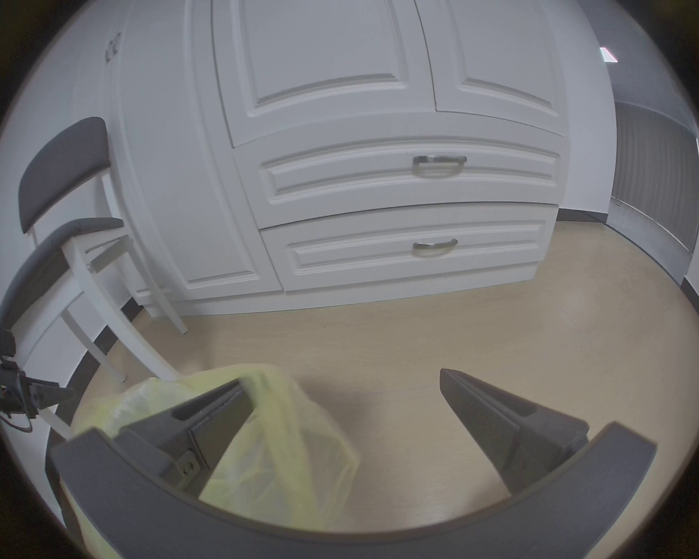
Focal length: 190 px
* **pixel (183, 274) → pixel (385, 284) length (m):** 0.625
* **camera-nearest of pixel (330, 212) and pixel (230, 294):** pixel (330, 212)
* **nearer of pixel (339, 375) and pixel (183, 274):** pixel (339, 375)
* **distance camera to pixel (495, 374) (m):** 0.298
